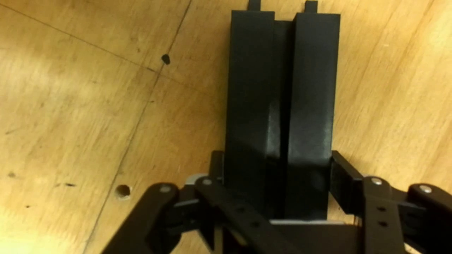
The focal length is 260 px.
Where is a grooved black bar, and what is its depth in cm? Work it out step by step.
Position in the image: (316, 25)
Edges: (290, 114), (333, 117)
Apparent size = sqrt((333 - 290)**2 + (117 - 114)**2) = 43 px
Physical size ~ 2.5 cm
Depth = focal length * physical size / apparent size = 260 * 2.5 / 43 = 15.1 cm
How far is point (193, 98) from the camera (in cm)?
16.7
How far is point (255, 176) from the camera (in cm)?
15.0
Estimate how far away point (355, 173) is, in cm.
13.3
